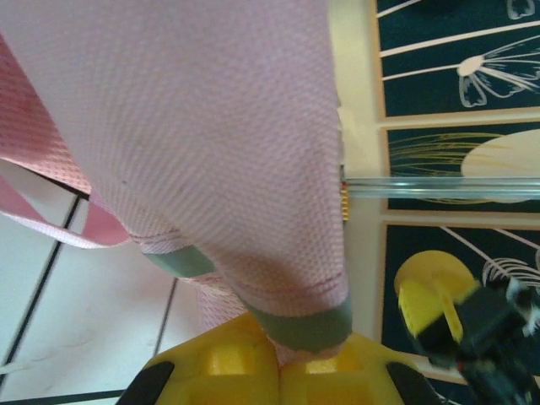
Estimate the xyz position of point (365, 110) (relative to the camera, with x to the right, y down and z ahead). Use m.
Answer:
(0.195, -0.189, 0.668)

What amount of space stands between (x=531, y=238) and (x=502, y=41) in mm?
501

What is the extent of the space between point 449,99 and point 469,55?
0.324 ft

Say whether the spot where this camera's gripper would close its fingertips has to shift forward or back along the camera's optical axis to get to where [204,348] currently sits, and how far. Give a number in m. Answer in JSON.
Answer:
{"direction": "back", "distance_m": 0.024}

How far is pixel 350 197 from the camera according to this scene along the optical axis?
944mm

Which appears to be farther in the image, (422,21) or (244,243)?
(422,21)

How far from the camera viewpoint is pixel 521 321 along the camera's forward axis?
0.316 m

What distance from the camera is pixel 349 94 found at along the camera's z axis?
635mm

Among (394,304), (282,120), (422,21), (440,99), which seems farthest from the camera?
(394,304)

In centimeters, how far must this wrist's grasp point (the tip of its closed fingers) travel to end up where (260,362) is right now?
3.0

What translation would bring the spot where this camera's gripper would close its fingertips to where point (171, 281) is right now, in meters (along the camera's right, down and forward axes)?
(-0.073, 0.023, 0.153)

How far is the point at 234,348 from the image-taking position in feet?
0.234

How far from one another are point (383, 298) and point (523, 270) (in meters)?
0.313

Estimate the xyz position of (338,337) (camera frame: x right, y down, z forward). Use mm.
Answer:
(14, 27, 67)

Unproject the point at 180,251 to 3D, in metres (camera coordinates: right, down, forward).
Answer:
(-0.024, 0.013, 0.090)

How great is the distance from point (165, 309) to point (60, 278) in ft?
0.293

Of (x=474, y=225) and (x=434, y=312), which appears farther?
(x=474, y=225)

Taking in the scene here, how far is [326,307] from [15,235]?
5.91 inches

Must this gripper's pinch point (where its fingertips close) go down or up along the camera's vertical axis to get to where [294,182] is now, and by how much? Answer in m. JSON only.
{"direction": "up", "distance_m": 0.038}

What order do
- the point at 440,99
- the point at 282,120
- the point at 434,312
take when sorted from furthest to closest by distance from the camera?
1. the point at 440,99
2. the point at 434,312
3. the point at 282,120

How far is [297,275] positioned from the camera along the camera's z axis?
0.199 ft

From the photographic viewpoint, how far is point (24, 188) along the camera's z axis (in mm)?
148

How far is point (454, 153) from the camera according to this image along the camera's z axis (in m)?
0.748

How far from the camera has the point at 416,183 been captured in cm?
87.3

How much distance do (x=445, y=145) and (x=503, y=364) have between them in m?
0.526

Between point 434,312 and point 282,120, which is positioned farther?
point 434,312

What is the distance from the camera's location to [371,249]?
869mm
